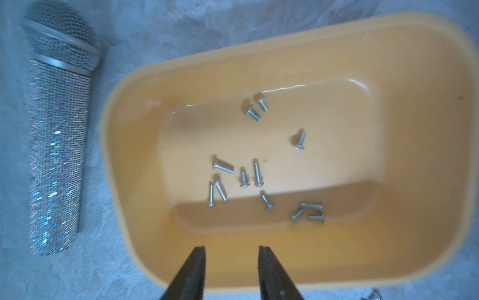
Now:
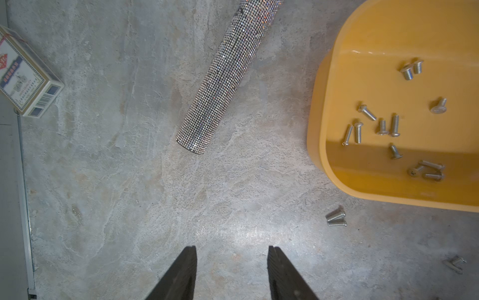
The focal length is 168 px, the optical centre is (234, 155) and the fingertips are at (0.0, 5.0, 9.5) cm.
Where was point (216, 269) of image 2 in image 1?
out of view
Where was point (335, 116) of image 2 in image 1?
[192, 177]
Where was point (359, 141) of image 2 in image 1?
[225, 197]
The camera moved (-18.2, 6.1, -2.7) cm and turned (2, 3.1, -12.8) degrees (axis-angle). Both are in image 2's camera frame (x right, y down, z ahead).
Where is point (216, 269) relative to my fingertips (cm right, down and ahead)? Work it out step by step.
Same point in image 1: out of view, so can't triangulate
Depth ≈ 24.0 cm
Right of the camera ≈ -2.5 cm
Down from the camera ≈ 15.2 cm
Offset = (right, down, depth) - fingertips = (-2.5, 15.2, 24.0) - (0.0, 5.0, 9.5) = (-2.5, 10.2, 14.5) cm
Is that point where the fingertips would close? no
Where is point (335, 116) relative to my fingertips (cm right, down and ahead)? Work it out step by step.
Same point in image 1: (192, 177)
Lens distortion: small
Corrected for the turn = (192, 177) rotated by (-2, -3.1, 12.8) degrees = (177, 172)
Parallax in x = 177 - 335 = -158 px
Pixels from centre = 177 - 234 = -57 px
Depth = (focal length · move right - pixels from centre · move ahead) / parallax = (168 · (-18.2) - (-57) · (-2.7)) / (-158) = (-3057.6 - 153.9) / (-158) = -3211.5 / (-158) = 20.3 cm
Right of the camera ≈ 12.3 cm
Down from the camera ≈ -4.4 cm
Offset = (right, down, depth) - fingertips = (12.3, -4.4, 20.3) - (0.0, 5.0, 9.5) = (12.3, -9.4, 10.8) cm
Is that point where the fingertips would close? no
